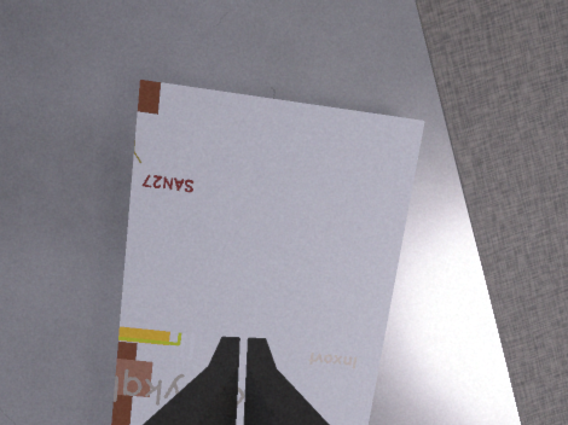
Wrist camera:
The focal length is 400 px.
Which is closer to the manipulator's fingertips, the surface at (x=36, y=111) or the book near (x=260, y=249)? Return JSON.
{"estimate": "book near (x=260, y=249)"}
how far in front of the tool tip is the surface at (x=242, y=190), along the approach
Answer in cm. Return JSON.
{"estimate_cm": 9.2}
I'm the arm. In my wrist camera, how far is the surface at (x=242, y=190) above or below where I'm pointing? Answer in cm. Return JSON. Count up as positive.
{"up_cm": 4.8}
